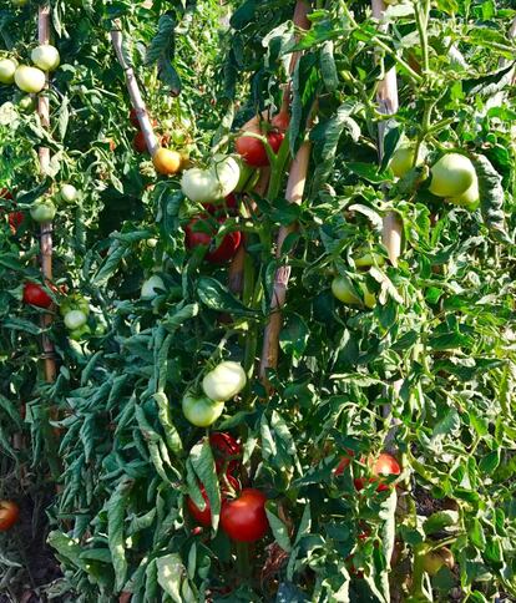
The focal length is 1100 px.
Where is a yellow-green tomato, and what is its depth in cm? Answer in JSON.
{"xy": [451, 176], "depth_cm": 140.8}
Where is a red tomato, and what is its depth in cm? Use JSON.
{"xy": [210, 241], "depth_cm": 164.3}
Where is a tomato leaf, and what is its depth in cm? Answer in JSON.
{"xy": [491, 198], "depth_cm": 139.4}
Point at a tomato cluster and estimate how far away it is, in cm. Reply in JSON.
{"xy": [233, 496], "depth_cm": 164.2}
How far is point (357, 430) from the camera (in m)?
1.56
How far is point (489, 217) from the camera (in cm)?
139.2
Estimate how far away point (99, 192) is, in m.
2.30
